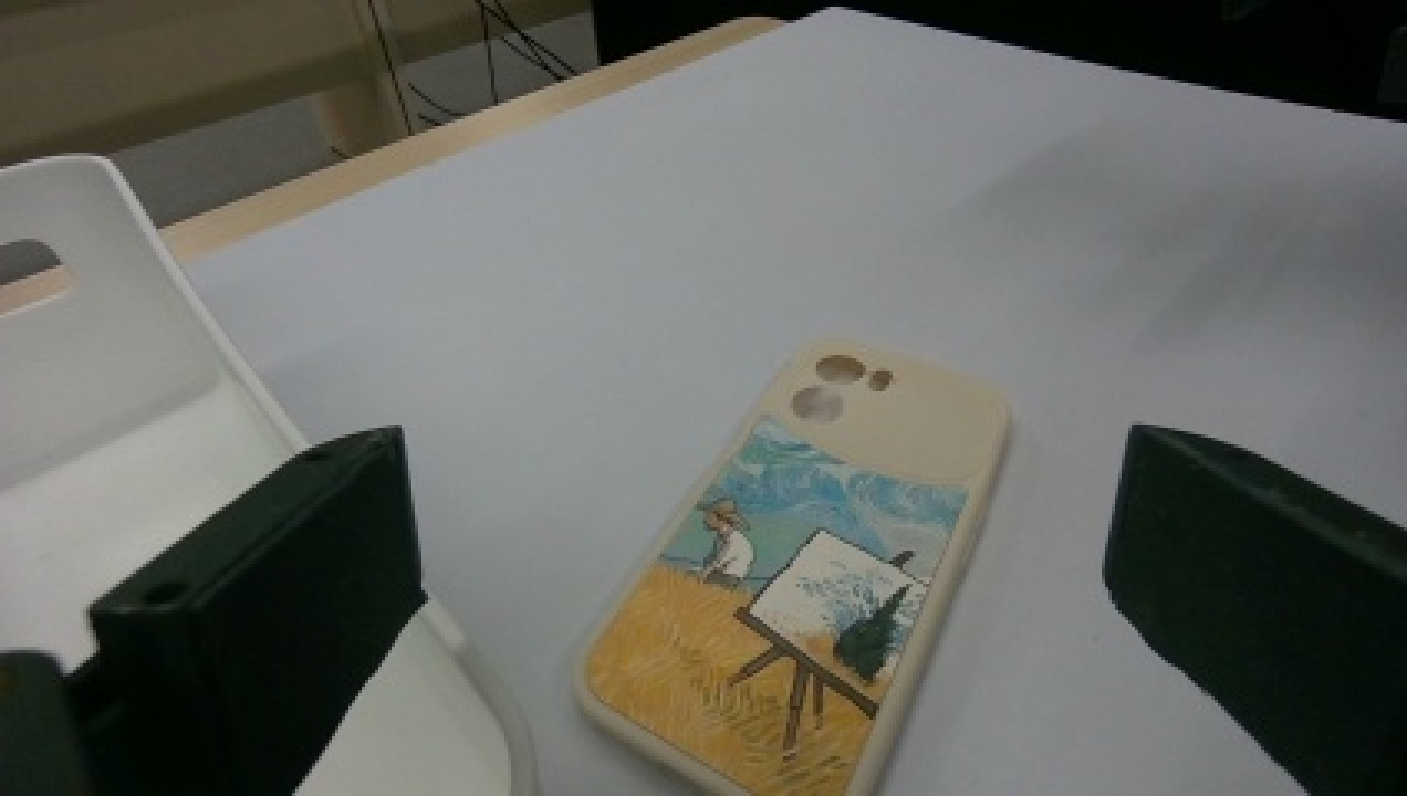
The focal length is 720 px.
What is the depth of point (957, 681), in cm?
19.7
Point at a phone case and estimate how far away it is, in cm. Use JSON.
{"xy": [754, 658], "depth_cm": 19.4}
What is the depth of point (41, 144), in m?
1.236
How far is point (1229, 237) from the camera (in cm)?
35.9
